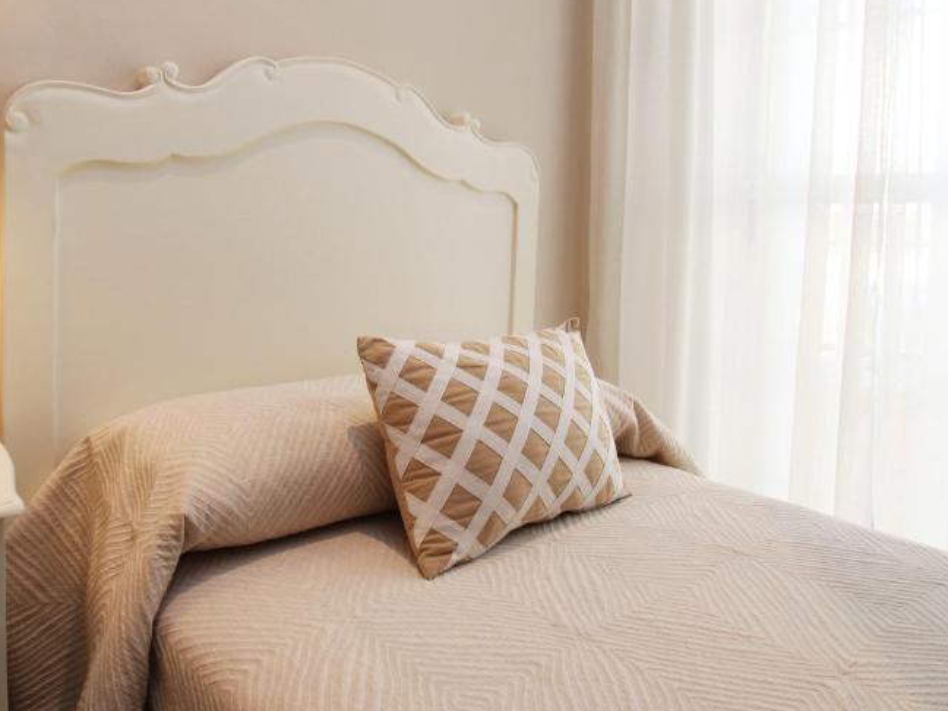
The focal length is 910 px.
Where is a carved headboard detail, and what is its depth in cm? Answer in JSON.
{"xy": [239, 237], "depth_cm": 131.0}
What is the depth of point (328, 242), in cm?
141.1
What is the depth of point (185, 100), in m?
1.252
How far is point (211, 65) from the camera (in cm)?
131.0
